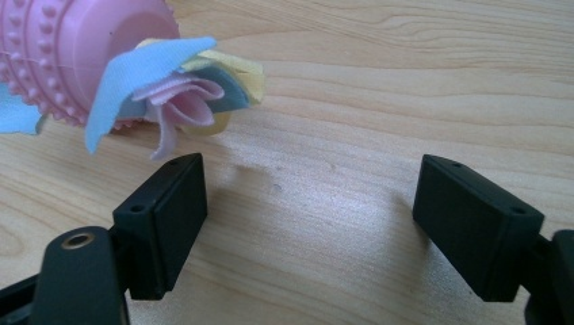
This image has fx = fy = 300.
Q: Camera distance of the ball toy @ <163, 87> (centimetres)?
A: 5.5 cm.
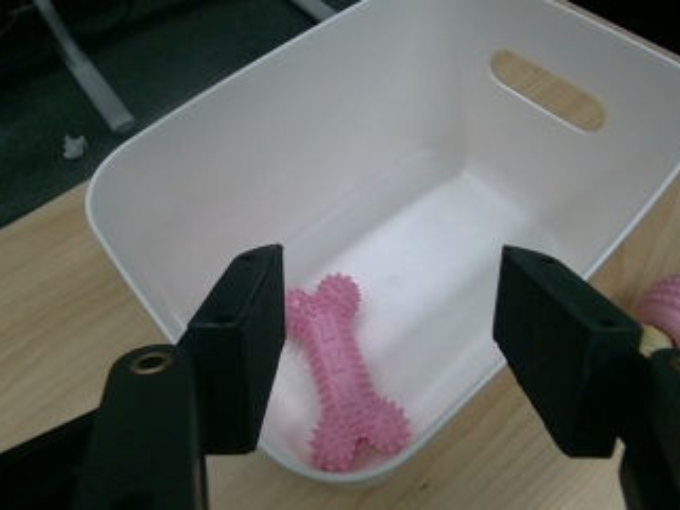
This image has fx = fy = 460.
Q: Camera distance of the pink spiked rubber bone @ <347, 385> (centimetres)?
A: 26.8 cm.
